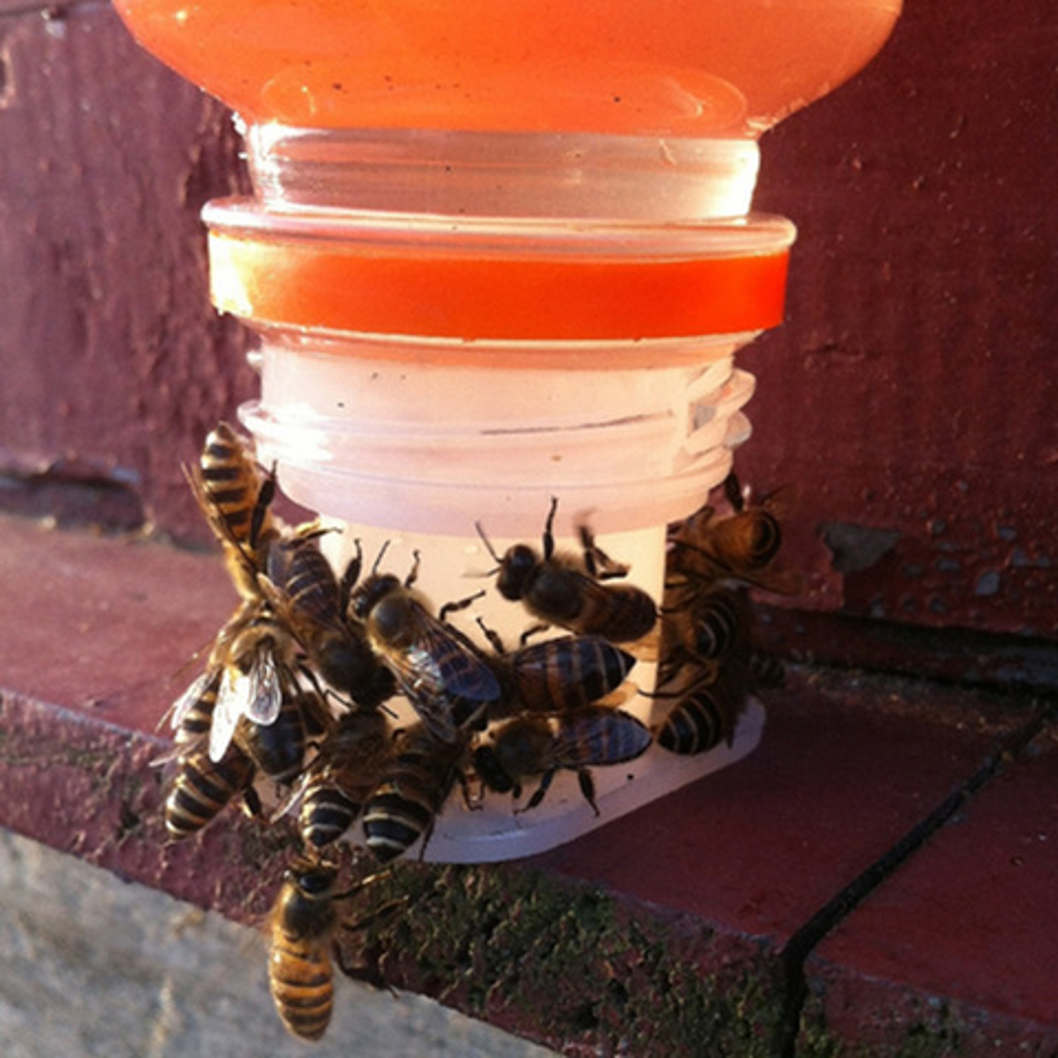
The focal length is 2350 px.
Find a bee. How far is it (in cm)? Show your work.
Pixel: (426, 655)
Opposite edges: (369, 578), (479, 724)
Size in the image = √((479 - 369)² + (724 - 578)²) = 183 px
Actual size ≈ 1.2 cm
Depth = focal length × actual size / size in the image = 2350 × 1.2 / 183 = 15.4 cm
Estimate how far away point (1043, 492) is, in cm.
19.1
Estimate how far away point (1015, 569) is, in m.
0.194
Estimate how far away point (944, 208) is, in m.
0.189
